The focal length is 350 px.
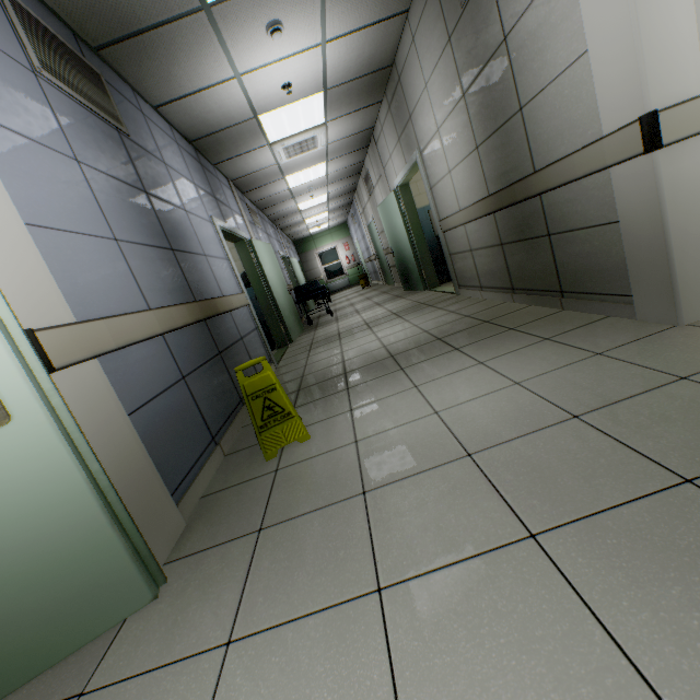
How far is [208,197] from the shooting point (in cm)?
482

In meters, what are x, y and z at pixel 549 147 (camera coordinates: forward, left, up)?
(2.52, -1.44, 1.46)

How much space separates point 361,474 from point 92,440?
1.18m

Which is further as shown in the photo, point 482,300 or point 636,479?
point 482,300

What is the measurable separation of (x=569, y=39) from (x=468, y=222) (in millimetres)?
2104

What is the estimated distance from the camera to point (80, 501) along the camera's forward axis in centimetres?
123

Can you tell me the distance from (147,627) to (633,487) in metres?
1.74

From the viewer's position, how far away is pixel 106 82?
9.61ft

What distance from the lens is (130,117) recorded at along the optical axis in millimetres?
3162

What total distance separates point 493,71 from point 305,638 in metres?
3.79

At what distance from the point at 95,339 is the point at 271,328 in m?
4.89

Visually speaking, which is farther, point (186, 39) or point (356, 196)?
point (356, 196)

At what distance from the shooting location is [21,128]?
175 centimetres

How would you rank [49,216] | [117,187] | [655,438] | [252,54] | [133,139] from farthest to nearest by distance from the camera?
[252,54]
[133,139]
[117,187]
[49,216]
[655,438]

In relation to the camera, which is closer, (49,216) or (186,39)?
(49,216)

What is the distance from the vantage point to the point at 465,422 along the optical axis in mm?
1835

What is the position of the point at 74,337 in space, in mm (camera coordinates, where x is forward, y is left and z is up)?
(1536, 1207, 55)

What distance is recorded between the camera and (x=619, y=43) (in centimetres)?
177

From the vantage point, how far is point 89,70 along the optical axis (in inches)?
105

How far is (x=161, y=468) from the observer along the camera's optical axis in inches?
73.4

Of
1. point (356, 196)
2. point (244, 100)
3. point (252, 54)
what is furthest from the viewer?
point (356, 196)

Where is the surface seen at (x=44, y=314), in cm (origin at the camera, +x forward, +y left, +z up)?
(145, 126, 15)

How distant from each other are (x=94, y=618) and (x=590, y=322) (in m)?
3.18
